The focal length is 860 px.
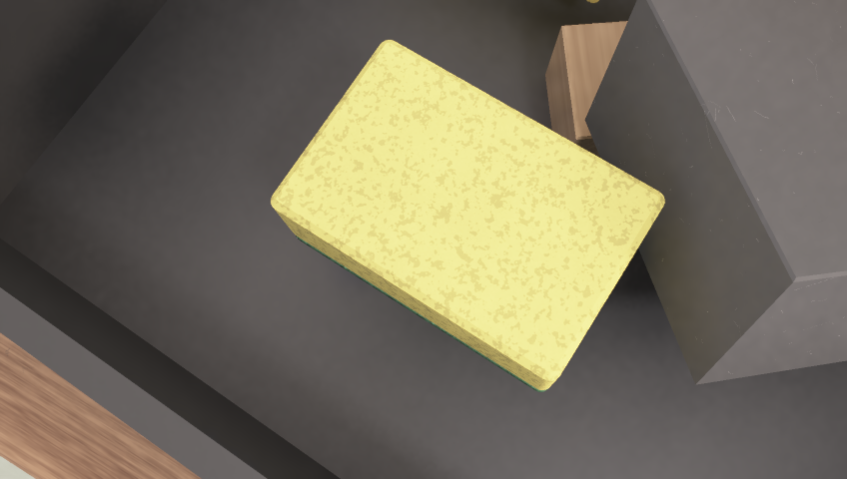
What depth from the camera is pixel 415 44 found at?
1.178ft

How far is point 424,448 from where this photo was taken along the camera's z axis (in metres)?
0.32

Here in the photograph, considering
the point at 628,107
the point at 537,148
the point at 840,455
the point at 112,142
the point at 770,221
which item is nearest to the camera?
the point at 770,221

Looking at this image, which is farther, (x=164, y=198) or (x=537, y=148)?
(x=164, y=198)

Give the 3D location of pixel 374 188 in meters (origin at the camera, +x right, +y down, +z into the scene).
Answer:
(-0.014, -0.014, 0.236)

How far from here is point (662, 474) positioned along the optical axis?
319 mm

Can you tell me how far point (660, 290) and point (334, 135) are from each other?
10.8cm

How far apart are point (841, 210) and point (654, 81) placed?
0.07 m

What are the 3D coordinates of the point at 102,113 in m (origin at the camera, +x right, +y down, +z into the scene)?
(-0.132, -0.052, 0.352)

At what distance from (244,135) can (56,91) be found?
0.239 feet

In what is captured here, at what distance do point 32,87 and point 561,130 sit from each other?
19.9cm

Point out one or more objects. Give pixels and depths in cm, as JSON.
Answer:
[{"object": "sponge", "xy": [466, 213], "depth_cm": 23.3}]

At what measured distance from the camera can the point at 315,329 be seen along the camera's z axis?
13.05 inches

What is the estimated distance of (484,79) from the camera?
356 millimetres

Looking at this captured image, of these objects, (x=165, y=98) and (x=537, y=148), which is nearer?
(x=537, y=148)

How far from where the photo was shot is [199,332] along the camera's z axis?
13.04 inches

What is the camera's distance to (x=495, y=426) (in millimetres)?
323

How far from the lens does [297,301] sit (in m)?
0.33
